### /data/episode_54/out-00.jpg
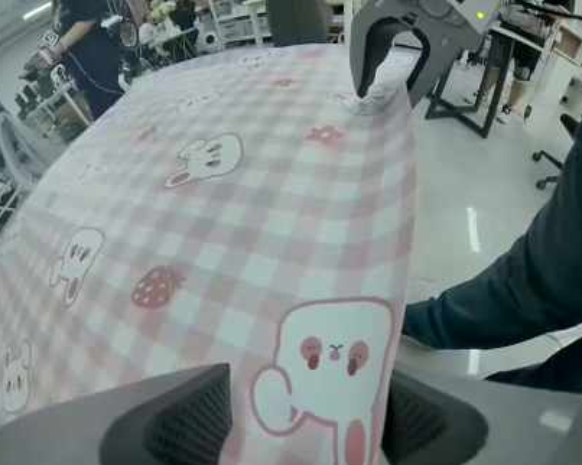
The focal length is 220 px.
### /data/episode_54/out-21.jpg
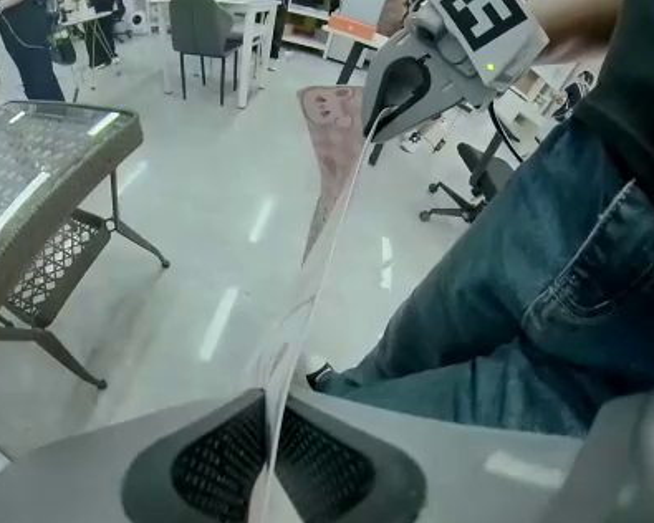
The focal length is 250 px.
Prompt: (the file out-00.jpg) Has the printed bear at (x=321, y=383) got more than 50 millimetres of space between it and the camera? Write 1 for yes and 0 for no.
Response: 1

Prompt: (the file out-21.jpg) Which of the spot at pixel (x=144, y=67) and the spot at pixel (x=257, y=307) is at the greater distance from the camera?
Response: spot at pixel (x=144, y=67)

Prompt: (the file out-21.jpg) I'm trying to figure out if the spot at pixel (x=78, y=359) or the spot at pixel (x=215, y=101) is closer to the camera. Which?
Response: spot at pixel (x=78, y=359)

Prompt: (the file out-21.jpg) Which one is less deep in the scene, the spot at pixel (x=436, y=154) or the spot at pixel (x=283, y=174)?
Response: spot at pixel (x=283, y=174)

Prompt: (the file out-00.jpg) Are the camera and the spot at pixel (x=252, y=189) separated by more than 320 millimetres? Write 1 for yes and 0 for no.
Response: 0

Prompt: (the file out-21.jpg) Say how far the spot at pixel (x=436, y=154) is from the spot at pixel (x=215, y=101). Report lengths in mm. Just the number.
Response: 1898

